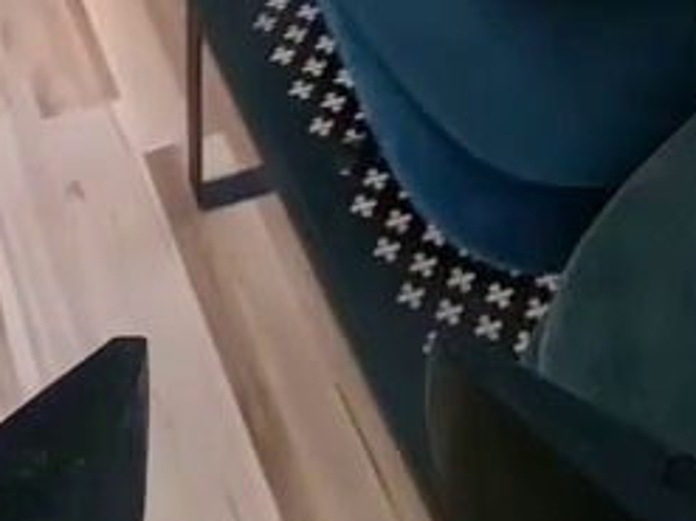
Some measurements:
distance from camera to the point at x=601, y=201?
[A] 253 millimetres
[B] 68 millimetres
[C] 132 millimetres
[A] 253 millimetres
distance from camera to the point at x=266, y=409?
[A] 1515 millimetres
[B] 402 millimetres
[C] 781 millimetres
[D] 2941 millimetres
[B] 402 millimetres
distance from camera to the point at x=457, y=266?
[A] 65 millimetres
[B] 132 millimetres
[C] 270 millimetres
[C] 270 millimetres
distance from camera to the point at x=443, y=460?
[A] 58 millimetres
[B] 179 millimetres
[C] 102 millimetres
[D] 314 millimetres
[C] 102 millimetres
